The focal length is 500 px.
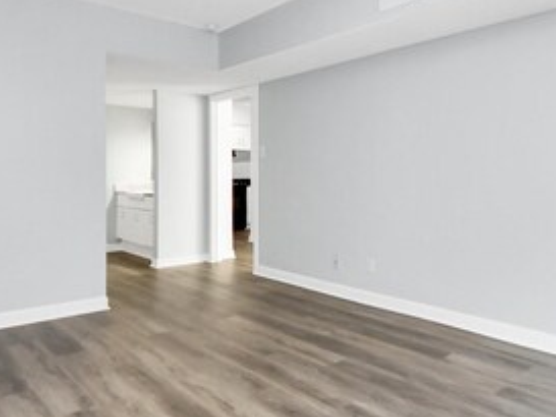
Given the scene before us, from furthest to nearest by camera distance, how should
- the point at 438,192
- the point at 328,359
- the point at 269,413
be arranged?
the point at 438,192 → the point at 328,359 → the point at 269,413

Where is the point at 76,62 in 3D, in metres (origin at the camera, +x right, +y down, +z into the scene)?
(-1.65, -1.25, 4.37)

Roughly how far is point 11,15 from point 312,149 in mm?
2789

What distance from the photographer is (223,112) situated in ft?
21.7

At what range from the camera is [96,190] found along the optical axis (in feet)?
14.7

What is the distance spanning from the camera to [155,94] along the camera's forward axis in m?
6.33

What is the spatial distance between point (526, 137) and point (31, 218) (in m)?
3.81

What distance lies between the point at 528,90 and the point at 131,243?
234 inches

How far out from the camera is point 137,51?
184 inches

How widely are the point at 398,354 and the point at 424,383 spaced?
18.0 inches

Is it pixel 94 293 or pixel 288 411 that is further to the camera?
pixel 94 293

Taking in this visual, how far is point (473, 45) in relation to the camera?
3499mm

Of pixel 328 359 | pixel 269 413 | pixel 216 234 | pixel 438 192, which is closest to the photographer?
pixel 269 413

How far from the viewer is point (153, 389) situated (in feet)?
9.41

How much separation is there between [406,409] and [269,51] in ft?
10.4

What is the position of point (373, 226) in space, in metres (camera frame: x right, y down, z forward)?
(0.91, 0.15, 4.46)

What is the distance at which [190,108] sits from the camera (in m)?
6.61

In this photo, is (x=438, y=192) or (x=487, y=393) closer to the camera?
(x=487, y=393)

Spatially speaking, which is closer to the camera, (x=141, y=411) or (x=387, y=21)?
(x=141, y=411)

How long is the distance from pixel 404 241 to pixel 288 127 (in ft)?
6.40

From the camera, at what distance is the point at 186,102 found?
259 inches

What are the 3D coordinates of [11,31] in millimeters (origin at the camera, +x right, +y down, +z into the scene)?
(-2027, -1398, 4092)

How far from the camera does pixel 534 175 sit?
3.18 metres
